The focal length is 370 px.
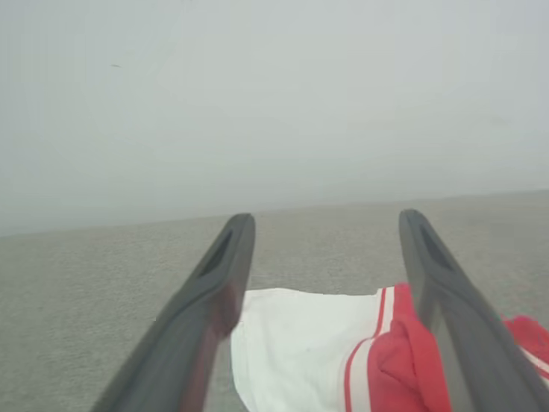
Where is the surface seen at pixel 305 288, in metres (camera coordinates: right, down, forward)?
(0.028, 0.075, 0.336)

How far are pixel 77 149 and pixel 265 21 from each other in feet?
1.107

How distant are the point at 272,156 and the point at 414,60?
28.8cm

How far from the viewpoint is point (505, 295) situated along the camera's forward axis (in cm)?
30.7

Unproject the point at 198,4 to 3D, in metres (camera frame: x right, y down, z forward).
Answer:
(-0.103, -0.277, 0.514)

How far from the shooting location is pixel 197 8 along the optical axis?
1.695ft

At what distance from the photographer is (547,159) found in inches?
27.04

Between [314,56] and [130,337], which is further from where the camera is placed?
[314,56]

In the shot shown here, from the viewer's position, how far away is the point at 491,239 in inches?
15.32

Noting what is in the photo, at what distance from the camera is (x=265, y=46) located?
546mm

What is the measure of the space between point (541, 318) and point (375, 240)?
6.99 inches

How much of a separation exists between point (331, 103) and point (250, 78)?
0.440 feet

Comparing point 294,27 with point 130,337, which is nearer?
point 130,337

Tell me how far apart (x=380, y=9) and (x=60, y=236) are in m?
0.529

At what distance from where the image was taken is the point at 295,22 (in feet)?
1.748

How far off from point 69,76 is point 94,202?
0.195m

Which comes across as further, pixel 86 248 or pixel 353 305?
pixel 86 248

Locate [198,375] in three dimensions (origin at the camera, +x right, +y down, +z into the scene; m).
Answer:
(-0.013, 0.030, 0.069)

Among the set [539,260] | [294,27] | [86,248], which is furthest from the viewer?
[294,27]

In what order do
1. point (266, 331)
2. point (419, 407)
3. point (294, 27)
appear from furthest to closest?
point (294, 27)
point (266, 331)
point (419, 407)

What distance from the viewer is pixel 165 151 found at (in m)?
0.606

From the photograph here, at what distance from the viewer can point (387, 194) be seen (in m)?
0.685

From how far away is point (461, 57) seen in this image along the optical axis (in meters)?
0.574
